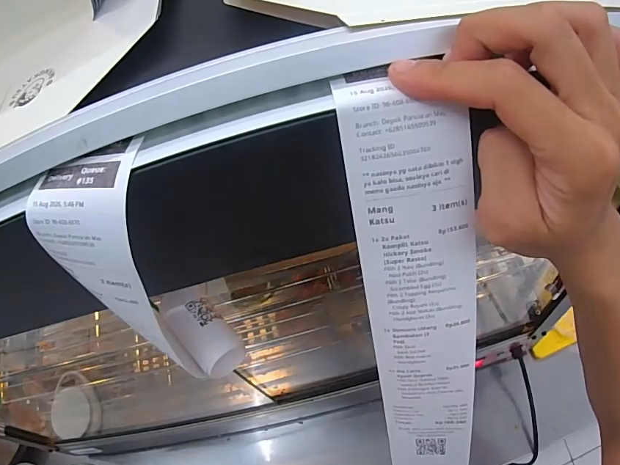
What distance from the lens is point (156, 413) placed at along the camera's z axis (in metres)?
0.72

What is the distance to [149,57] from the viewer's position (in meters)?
0.23

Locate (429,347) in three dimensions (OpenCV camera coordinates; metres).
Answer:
(0.063, 0.061, 0.227)

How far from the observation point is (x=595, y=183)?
5.72 inches

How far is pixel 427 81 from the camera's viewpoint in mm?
160

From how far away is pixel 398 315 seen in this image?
0.22 metres

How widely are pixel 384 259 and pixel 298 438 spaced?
58.7 centimetres

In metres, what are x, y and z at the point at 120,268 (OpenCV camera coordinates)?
(-0.085, 0.015, 0.187)

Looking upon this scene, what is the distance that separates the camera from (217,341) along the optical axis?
26.0 cm

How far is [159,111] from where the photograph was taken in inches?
7.05

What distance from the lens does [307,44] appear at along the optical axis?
173 millimetres

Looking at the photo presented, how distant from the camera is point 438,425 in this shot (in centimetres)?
25.7

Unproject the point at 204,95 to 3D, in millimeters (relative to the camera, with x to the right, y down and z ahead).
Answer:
(-45, -57, 179)

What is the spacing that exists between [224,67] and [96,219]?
0.272ft
